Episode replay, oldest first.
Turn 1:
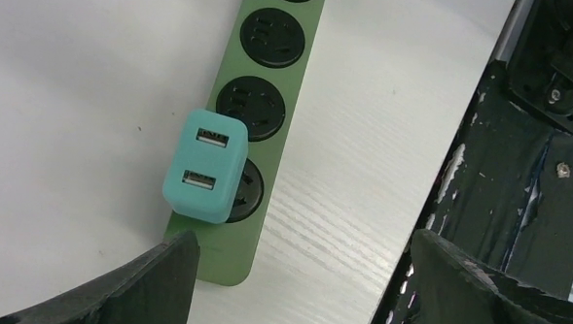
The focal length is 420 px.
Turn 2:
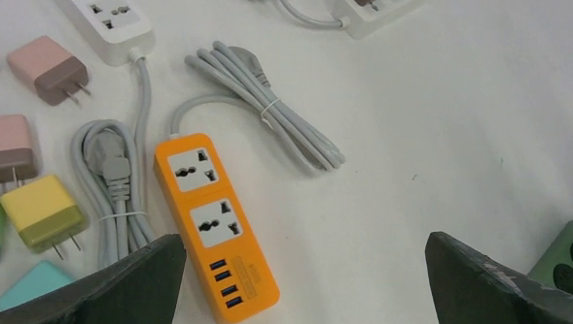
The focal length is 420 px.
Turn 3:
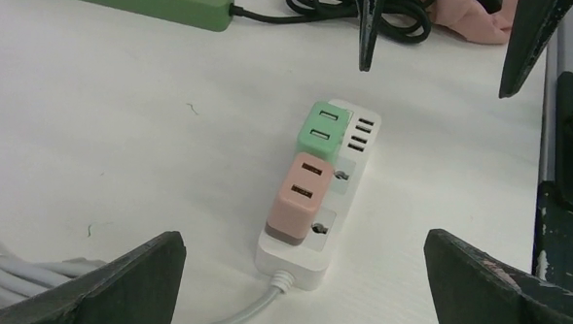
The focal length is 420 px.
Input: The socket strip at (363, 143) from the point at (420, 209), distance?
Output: about 7.1 cm
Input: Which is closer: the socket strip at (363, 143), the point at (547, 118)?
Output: the socket strip at (363, 143)
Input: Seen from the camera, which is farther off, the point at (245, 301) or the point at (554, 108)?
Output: the point at (554, 108)
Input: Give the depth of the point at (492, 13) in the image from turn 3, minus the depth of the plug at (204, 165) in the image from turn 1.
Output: 30.2 cm
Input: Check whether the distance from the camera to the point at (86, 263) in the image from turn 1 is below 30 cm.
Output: yep
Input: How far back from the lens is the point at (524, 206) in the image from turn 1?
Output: about 27.9 cm
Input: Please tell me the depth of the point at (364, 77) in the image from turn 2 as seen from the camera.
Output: about 49.8 cm
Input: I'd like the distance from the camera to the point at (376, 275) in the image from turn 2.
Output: about 39.0 cm
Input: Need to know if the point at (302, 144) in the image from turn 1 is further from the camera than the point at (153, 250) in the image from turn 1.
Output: yep
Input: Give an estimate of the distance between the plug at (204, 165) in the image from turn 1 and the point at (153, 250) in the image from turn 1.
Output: about 5.1 cm
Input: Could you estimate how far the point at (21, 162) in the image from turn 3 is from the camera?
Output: about 32.5 cm
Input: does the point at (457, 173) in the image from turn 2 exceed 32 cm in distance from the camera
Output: yep
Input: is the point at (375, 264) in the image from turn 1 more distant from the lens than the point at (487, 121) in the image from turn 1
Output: nope
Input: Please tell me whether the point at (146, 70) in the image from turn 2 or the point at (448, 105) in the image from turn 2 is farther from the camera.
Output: the point at (448, 105) in the image from turn 2
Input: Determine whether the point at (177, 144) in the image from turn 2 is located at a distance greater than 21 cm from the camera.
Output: yep
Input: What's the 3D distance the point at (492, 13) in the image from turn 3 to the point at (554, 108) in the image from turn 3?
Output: about 12.8 cm
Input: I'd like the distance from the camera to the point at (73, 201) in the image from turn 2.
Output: about 31.7 cm
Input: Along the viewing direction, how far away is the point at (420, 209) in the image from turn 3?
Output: about 33.2 cm
